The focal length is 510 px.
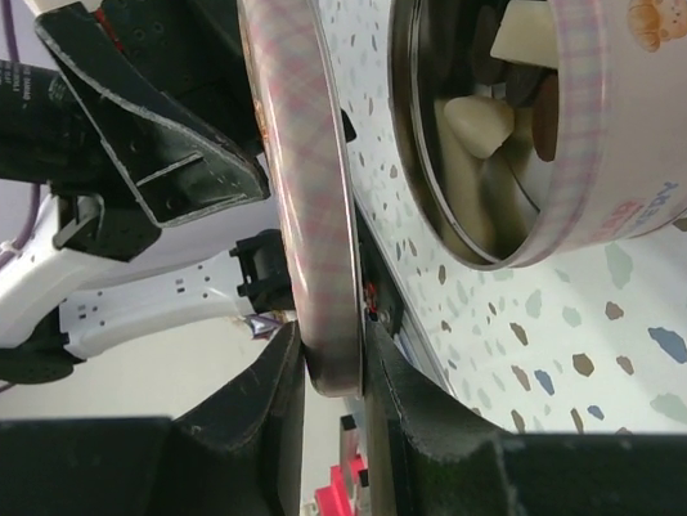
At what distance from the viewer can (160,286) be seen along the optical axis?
1.738 feet

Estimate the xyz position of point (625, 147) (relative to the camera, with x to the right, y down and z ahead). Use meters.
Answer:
(0.080, -0.031, 0.143)

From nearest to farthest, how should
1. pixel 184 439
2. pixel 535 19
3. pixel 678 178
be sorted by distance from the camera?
pixel 184 439, pixel 678 178, pixel 535 19

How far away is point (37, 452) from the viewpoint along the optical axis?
3.3 cm

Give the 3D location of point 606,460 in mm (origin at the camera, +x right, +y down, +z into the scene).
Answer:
(17, 13, 32)

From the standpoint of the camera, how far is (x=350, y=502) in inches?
42.30

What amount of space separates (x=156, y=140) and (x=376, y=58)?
0.282m

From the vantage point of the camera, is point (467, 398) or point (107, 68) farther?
point (467, 398)

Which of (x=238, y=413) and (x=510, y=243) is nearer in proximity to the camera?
(x=238, y=413)

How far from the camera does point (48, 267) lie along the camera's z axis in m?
0.382

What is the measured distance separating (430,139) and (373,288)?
33.5 centimetres

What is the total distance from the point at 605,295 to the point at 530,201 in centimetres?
6.0

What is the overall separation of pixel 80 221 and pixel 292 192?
30.0 cm

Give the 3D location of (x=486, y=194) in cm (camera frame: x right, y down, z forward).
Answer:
(7.4, -3.2, 26.2)

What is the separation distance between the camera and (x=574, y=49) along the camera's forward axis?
130 mm

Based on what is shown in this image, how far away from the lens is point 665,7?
5.32 inches

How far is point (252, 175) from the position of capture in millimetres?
186

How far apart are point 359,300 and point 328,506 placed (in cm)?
112.9

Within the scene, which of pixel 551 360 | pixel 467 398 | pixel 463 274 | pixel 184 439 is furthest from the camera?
pixel 467 398

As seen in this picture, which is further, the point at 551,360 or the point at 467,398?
the point at 467,398

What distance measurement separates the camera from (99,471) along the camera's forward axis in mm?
32

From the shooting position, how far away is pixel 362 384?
0.124m

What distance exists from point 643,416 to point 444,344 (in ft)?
0.739
